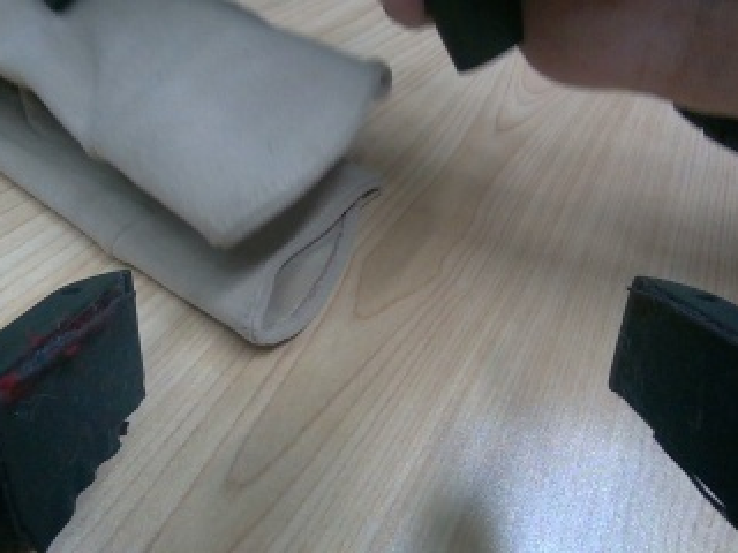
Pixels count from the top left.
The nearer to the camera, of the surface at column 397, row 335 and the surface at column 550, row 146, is the surface at column 397, row 335.
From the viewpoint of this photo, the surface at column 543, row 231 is 18.8 centimeters away.
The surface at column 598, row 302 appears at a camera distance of 16.7 centimeters.
